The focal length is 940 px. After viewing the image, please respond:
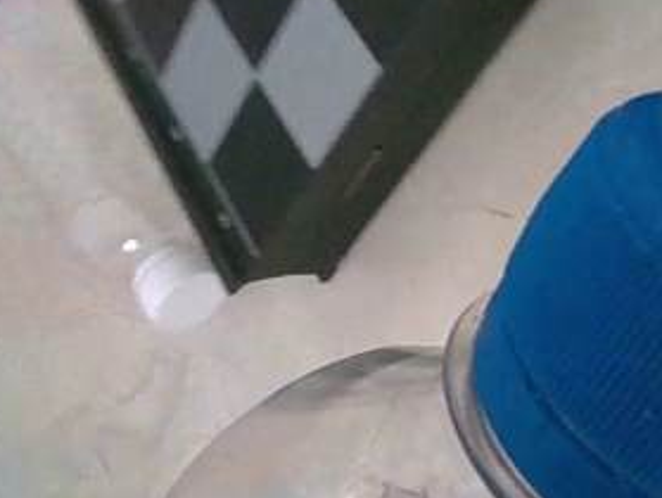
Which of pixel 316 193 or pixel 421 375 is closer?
pixel 421 375

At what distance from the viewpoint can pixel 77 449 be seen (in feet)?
1.65

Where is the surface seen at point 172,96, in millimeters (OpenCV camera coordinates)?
(-54, -52, 330)

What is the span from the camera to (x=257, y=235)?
0.980ft

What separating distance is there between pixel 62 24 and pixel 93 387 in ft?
0.59

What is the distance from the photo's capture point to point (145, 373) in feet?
1.45

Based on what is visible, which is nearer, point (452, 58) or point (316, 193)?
point (452, 58)

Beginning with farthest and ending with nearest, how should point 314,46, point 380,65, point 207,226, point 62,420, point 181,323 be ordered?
point 62,420 > point 181,323 > point 207,226 > point 314,46 > point 380,65

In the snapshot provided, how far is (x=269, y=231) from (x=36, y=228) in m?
0.26

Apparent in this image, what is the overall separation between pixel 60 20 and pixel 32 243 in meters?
0.12

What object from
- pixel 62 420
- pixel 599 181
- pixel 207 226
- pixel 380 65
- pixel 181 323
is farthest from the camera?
pixel 62 420

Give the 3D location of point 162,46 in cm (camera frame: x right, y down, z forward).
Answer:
(-5.7, -7.0, 33.1)

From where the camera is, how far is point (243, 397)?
1.255 feet

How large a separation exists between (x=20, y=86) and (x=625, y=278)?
1.652ft

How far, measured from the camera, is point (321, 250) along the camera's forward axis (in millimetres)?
314

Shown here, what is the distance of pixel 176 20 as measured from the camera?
32.3cm

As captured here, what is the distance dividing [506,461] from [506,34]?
0.22 meters

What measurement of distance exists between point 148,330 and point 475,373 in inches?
15.06

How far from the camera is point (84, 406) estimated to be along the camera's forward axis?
1.621 ft

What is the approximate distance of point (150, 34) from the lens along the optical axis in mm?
337

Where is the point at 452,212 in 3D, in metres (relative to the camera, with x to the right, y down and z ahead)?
(0.038, -0.011, 0.288)

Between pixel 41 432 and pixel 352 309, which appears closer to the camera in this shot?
pixel 352 309

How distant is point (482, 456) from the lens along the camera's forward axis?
64 millimetres
